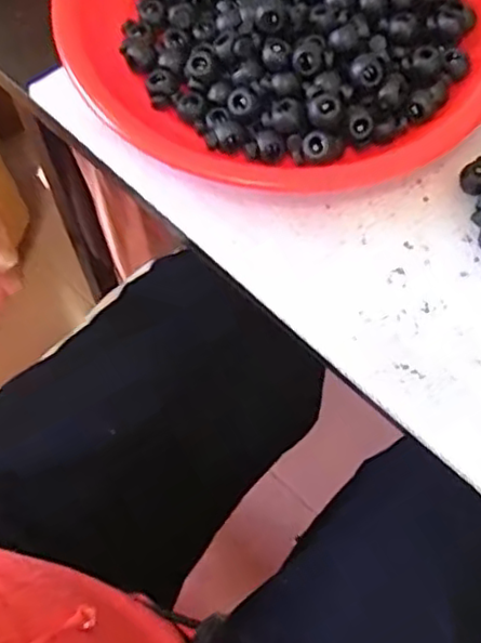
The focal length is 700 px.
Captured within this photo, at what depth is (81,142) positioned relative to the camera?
357 millimetres

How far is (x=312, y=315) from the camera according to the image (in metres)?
0.318

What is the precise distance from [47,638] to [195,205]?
0.665ft

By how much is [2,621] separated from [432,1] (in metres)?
0.346

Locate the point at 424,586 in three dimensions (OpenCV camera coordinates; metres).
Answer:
(0.113, 0.163, 0.417)

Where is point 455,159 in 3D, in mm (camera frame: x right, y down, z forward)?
(107, -79, 349)

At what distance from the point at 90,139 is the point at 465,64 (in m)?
0.190

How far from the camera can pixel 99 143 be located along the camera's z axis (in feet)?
1.176

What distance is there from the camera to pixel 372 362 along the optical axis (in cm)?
30.6

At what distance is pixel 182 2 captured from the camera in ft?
1.232

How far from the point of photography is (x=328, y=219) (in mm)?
336

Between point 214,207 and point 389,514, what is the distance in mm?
248

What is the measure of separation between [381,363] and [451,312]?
4.3 centimetres

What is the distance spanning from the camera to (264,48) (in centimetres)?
34.3

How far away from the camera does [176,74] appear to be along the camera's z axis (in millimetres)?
356

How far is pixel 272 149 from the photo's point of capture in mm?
334

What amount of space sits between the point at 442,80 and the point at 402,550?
281 millimetres

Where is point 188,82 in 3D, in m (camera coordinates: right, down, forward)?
(-0.025, -0.116, 0.350)

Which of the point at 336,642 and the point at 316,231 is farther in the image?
the point at 336,642
